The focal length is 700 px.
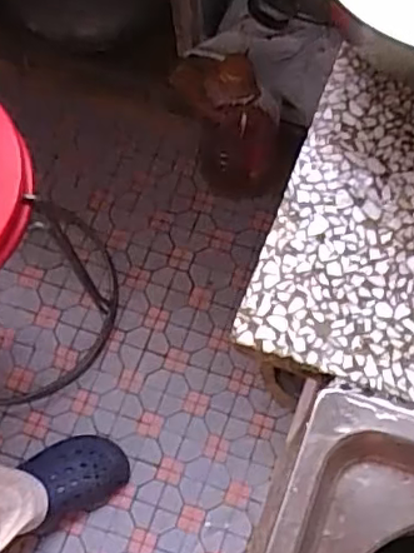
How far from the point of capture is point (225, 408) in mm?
1180

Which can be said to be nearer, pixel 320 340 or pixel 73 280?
pixel 320 340

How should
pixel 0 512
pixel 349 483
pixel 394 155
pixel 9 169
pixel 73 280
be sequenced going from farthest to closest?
1. pixel 73 280
2. pixel 0 512
3. pixel 9 169
4. pixel 394 155
5. pixel 349 483

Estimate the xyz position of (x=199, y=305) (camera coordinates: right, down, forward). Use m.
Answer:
(-0.012, 0.053, 1.249)

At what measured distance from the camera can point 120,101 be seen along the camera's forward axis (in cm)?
134.5

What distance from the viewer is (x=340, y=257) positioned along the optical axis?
41.7cm

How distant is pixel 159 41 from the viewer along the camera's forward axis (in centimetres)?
125.3

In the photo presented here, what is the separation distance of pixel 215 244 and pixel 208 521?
0.48 meters

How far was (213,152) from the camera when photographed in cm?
126.4

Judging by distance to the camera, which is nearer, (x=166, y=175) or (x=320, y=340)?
(x=320, y=340)

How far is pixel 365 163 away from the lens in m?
0.44

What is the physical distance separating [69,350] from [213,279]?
0.28m

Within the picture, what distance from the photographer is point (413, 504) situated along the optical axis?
0.37 metres

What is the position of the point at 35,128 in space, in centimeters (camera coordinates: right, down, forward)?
(-32.5, -28.4, 139.5)

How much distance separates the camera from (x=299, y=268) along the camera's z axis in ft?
1.37

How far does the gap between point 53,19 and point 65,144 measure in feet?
0.75

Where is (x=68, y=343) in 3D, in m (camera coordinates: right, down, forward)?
(-0.239, 0.118, 1.248)

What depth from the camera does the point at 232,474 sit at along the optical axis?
3.717ft

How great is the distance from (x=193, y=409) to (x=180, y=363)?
3.28 inches

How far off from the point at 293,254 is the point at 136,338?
0.85 meters

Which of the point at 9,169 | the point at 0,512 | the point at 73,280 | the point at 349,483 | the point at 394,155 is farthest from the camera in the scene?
the point at 73,280

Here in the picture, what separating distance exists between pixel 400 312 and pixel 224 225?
892 mm

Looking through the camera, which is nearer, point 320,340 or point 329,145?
point 320,340
